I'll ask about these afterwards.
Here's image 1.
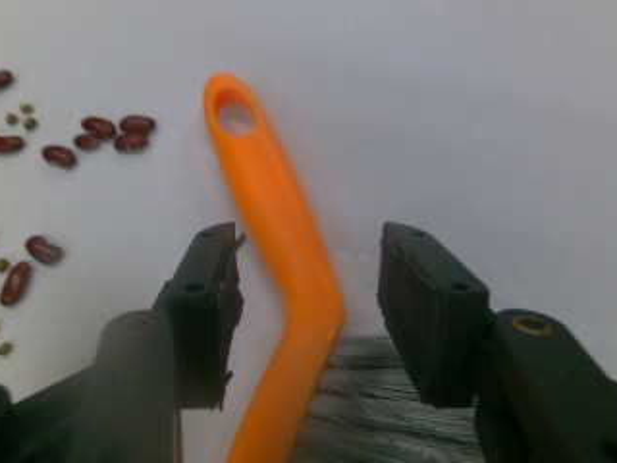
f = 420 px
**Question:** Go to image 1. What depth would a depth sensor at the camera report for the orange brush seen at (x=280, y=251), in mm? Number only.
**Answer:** 145

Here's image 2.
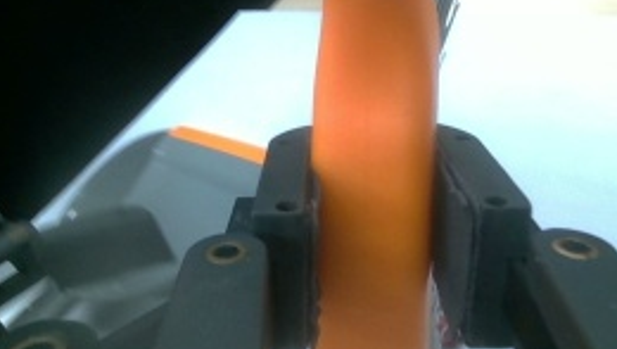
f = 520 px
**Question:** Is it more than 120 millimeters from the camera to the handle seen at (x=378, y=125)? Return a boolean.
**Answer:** false

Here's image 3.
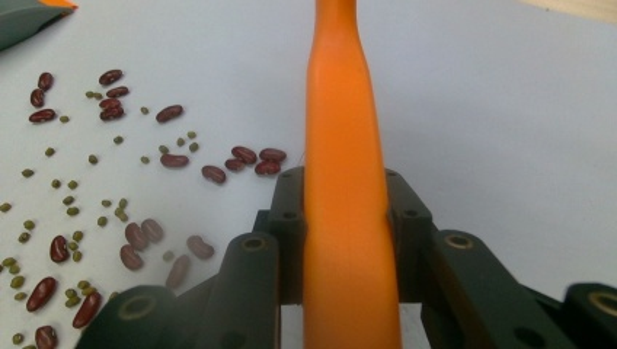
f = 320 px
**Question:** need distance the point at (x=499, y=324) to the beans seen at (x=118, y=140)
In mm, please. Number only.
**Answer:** 213

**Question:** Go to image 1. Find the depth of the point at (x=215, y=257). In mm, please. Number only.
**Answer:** 84

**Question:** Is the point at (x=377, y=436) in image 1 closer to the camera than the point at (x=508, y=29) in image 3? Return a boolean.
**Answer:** true

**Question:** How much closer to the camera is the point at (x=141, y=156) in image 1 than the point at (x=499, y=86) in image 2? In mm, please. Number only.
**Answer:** 145

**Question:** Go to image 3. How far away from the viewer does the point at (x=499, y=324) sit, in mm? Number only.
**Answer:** 48

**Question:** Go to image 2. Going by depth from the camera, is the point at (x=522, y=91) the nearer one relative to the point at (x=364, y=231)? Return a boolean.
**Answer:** false

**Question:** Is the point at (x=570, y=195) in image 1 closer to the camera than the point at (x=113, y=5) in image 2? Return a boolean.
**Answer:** true

